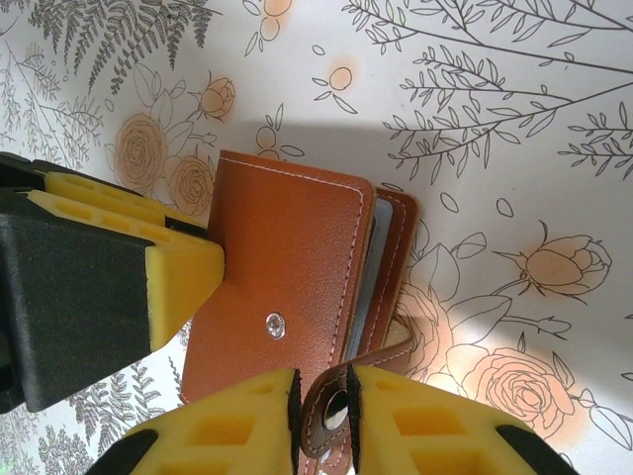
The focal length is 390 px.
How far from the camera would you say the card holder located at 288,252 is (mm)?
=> I'd estimate 122 mm.
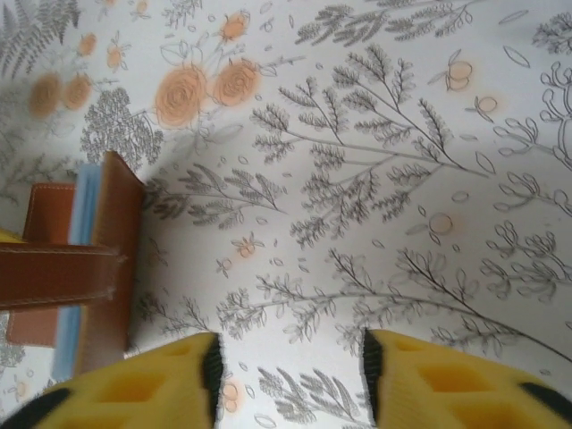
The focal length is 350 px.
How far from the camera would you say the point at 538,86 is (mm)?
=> I'd estimate 142 mm.
